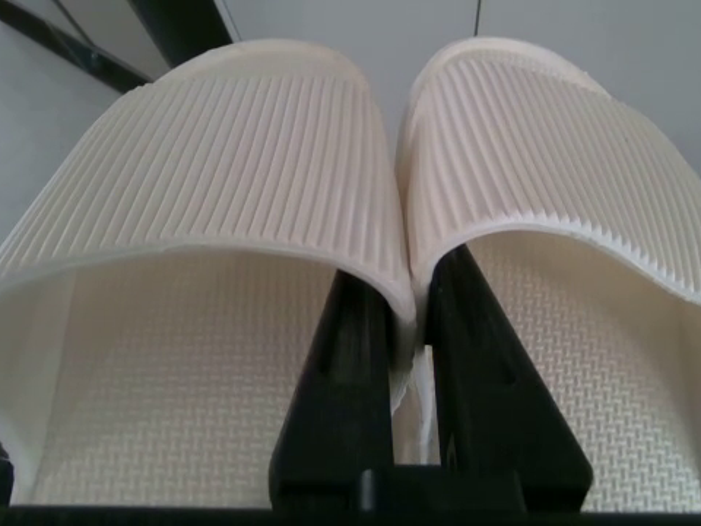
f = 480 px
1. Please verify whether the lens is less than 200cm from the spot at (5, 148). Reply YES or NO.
YES
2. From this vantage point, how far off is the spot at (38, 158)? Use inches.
41.9in
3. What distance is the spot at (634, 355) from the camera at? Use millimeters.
133mm
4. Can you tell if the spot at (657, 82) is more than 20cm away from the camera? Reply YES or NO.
YES
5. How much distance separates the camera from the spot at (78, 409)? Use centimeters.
12.5cm
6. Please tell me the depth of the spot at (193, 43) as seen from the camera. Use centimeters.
73.8cm
